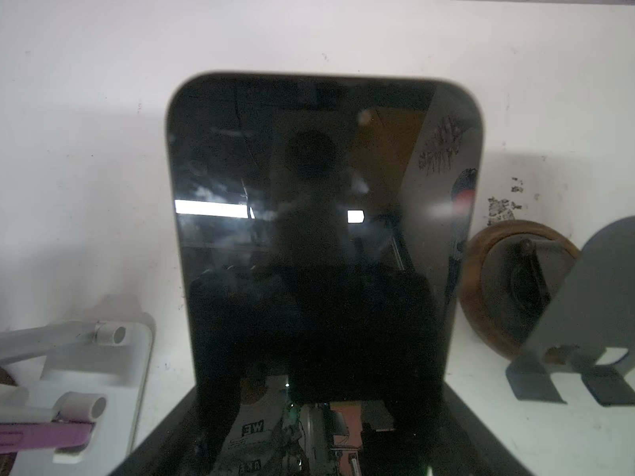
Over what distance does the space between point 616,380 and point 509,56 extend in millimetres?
248

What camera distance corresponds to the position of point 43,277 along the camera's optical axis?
202mm

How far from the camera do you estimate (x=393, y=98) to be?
0.057 metres

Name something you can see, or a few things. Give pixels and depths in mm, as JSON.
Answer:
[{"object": "phone", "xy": [313, 226], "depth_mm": 66}]

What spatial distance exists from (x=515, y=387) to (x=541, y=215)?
123mm

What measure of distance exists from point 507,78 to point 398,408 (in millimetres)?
277

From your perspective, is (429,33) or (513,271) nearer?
(513,271)

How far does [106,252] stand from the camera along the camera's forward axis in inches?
8.07

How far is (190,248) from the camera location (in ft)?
0.223

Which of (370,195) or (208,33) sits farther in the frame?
(208,33)

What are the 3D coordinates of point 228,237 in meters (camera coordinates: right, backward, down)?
(-0.022, -0.067, 0.000)

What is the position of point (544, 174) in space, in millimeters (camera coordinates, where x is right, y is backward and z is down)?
(180, -208, -47)

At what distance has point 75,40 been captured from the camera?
26.2cm

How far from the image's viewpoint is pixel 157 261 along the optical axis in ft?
0.661

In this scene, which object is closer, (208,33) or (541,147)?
(541,147)

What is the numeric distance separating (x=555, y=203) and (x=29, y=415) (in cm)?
32.5

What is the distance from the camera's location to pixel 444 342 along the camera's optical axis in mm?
74

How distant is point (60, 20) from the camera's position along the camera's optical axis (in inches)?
10.63
